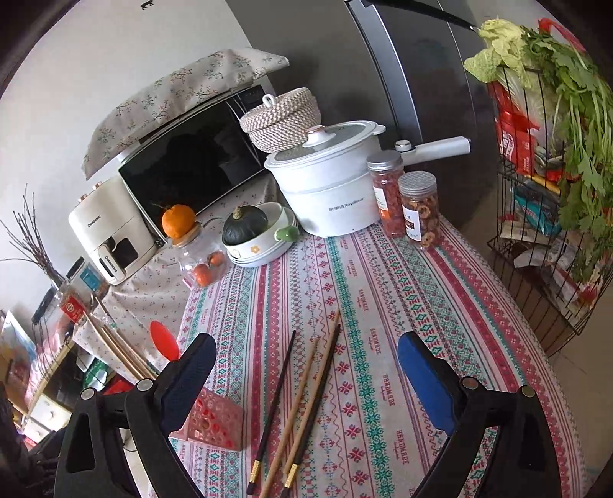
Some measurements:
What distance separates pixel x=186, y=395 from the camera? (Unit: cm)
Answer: 7.6 cm.
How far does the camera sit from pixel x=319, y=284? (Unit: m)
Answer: 0.392 m.
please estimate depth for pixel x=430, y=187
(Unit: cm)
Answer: 27.6 cm.
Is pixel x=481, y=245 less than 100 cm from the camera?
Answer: Yep.
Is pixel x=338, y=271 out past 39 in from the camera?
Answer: Nope.
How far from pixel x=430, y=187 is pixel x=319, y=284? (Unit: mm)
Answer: 232 mm.
